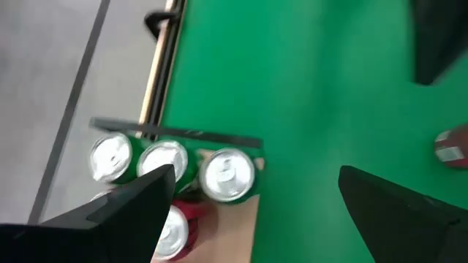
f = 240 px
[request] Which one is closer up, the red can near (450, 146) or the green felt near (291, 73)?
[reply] the red can
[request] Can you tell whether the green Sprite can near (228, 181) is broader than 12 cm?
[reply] no
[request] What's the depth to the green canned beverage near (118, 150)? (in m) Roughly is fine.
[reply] 0.27 m
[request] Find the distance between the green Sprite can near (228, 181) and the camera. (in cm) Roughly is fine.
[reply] 24 cm
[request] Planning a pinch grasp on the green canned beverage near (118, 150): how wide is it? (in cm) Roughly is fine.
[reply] 6 cm
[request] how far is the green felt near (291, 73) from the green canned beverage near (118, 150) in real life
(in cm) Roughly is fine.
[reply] 32 cm
